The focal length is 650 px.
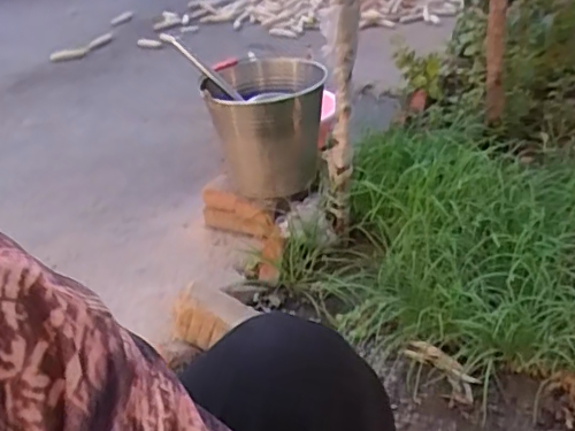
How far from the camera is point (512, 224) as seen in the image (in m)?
1.384

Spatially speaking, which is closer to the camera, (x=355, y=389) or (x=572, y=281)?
(x=355, y=389)

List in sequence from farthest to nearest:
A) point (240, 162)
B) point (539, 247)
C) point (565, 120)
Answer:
point (565, 120)
point (240, 162)
point (539, 247)

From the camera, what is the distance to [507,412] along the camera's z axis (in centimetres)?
113.6

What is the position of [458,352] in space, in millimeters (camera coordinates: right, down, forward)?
(318, 255, 1213)

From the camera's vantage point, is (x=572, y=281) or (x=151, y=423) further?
(x=572, y=281)

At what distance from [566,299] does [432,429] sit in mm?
335

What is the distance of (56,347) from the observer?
0.725 ft

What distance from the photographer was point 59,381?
0.222 meters

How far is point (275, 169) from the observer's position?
1.578 meters

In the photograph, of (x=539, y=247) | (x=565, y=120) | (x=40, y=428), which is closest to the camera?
(x=40, y=428)

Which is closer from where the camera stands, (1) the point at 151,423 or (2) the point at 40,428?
(2) the point at 40,428

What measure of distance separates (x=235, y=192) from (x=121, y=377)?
1.424 m

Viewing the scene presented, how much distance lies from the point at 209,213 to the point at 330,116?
454 mm

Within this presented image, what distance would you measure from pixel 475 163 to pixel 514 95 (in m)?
0.524

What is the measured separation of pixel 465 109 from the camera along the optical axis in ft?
6.713

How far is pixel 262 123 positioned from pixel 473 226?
21.15 inches

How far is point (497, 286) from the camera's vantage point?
1238 mm

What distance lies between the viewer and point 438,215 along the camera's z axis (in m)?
1.414

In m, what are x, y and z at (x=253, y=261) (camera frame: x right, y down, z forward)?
(-0.078, 0.106, 1.497)

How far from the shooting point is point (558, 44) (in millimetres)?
2510

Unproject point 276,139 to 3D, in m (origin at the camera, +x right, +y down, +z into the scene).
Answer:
(-0.027, -0.184, 1.574)

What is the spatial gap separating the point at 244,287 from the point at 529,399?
2.108ft
